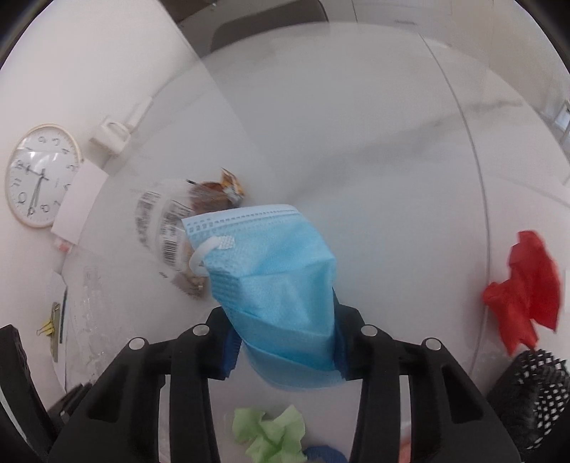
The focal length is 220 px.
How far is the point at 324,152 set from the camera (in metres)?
0.197

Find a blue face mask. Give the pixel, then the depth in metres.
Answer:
[278,285], 0.083 metres

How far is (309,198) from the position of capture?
18.2cm

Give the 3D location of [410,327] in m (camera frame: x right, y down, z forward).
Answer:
(0.085, 0.061, 0.120)

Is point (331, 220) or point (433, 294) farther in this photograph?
point (331, 220)

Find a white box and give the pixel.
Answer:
(77, 207)

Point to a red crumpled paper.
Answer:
(527,292)

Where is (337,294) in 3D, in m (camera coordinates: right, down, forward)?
(0.037, 0.041, 0.146)

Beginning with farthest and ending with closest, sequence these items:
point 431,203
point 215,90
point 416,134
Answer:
point 215,90 > point 416,134 > point 431,203

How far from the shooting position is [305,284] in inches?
3.49

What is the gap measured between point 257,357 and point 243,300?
1.18 inches

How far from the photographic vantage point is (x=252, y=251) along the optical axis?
8.5cm

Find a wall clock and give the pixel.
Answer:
(41,175)

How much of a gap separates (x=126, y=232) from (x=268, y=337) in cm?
29.4

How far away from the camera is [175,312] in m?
0.183

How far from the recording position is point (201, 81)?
409 millimetres

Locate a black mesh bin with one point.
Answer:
(534,392)

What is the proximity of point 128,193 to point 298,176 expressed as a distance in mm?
301

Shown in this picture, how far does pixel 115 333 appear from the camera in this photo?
202mm

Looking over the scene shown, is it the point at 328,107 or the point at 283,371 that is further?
the point at 328,107

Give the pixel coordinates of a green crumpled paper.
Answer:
(274, 435)

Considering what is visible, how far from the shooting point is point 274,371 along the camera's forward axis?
0.088m

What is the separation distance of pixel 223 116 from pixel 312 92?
135 millimetres
